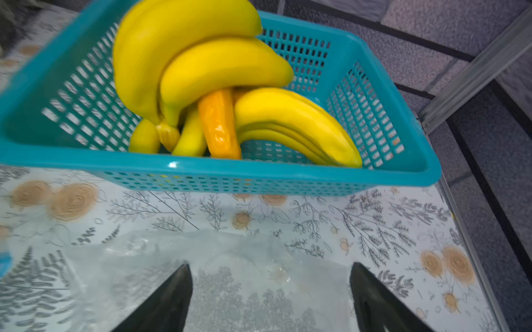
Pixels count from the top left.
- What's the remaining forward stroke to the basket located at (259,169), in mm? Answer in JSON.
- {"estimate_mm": 58}
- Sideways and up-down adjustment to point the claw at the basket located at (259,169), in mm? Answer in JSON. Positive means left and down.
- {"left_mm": 8, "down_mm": -26}
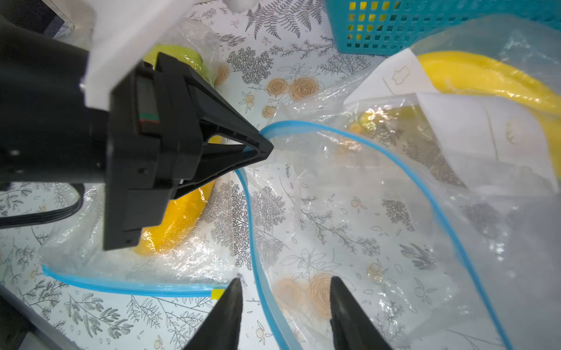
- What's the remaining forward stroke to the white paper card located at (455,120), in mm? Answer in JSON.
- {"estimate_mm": 50}
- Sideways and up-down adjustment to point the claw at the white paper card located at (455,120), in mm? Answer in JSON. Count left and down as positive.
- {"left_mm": -95, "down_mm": -65}
